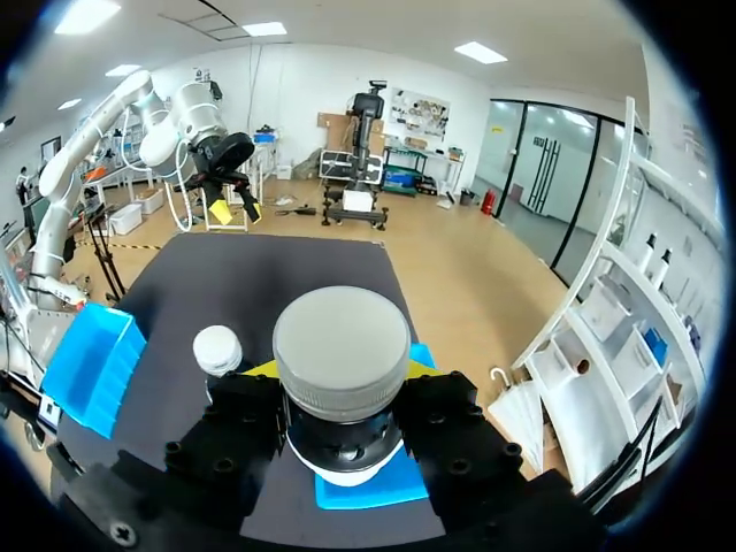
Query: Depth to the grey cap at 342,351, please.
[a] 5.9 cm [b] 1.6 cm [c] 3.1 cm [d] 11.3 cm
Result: [a] 5.9 cm
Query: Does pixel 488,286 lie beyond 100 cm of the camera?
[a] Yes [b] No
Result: [a] Yes
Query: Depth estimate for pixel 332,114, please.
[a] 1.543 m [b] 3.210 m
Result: [b] 3.210 m
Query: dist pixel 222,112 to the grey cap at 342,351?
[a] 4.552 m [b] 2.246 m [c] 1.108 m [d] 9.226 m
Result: [a] 4.552 m
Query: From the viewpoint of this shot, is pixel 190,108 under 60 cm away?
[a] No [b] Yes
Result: [b] Yes
